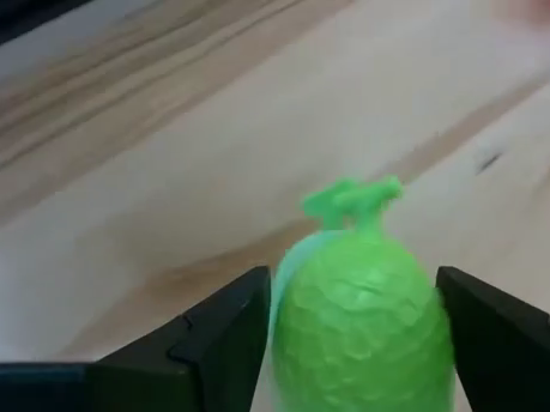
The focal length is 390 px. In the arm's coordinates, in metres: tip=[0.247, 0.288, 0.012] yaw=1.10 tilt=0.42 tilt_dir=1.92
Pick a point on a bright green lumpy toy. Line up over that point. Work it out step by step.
Bright green lumpy toy: at (352, 329)
Where the gripper would land: (362, 287)
Error right in the image: about -0.011 m
Error up in the image: about -0.005 m
Image right, in the arm's axes = (cos(yaw), sin(yaw)) = (cos(1.10), sin(1.10)) = (0.454, 0.891)
Image up, in the arm's axes = (-sin(yaw), cos(yaw)) = (-0.891, 0.454)
Move = error right * image right + error up * image up = -0.011 * (0.454, 0.891) + (-0.005) * (-0.891, 0.454) = (-0.001, -0.012) m
Target = tip + move = (0.247, 0.288) + (-0.001, -0.012) = (0.246, 0.276) m
Distance to move = sqrt((-0.001)^2 + (-0.012)^2) = 0.012 m
Lined up already (within 0.02 m)? 0.012 < 0.02, so yes
